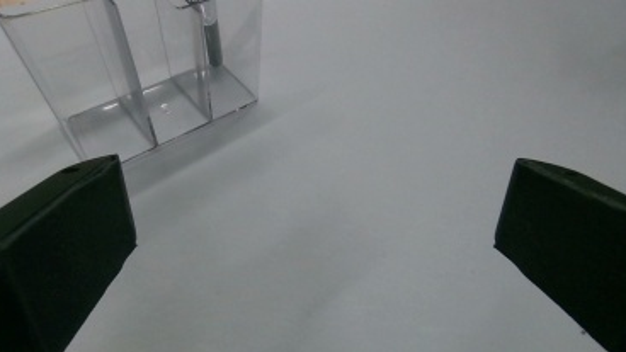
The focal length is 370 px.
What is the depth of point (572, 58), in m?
0.351
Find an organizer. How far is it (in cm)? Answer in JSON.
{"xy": [142, 65], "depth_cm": 19.2}
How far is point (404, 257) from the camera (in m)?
0.216
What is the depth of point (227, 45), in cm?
21.7
